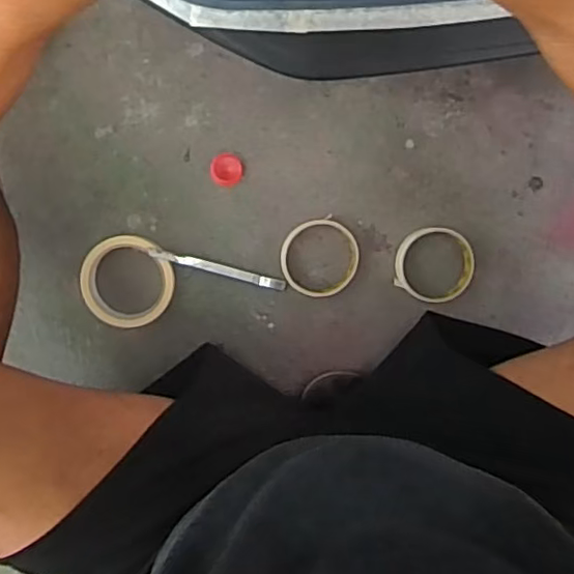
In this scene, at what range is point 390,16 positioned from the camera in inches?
18.65

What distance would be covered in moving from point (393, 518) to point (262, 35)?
360 mm

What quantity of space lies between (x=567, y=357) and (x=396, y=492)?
224mm

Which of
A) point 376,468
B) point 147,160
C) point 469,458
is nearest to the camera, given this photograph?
point 376,468

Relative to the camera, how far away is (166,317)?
2.296 feet

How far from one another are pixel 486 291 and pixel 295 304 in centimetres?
22.7

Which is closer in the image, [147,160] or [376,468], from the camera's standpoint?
[376,468]

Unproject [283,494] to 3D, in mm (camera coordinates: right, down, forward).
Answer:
(-2, 142, 421)

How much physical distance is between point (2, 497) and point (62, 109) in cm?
39.5

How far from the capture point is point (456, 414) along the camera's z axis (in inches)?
24.02

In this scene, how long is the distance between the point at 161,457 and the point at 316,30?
1.395 feet

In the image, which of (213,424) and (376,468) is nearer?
(376,468)

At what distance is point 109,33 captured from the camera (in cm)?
65.0

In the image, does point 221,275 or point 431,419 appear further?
point 221,275

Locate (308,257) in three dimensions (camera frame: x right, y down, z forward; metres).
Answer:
(0.024, -0.034, 0.703)

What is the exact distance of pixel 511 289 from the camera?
28.79 inches

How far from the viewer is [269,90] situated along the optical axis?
2.197 feet

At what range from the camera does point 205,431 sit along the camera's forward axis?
0.646 m

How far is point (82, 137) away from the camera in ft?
2.163

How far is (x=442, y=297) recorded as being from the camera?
2.332ft

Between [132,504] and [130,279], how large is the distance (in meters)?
0.233

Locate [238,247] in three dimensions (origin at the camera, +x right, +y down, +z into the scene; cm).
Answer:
(-5.4, -4.5, 69.5)

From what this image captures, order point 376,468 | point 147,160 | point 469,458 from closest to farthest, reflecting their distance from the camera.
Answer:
1. point 376,468
2. point 469,458
3. point 147,160
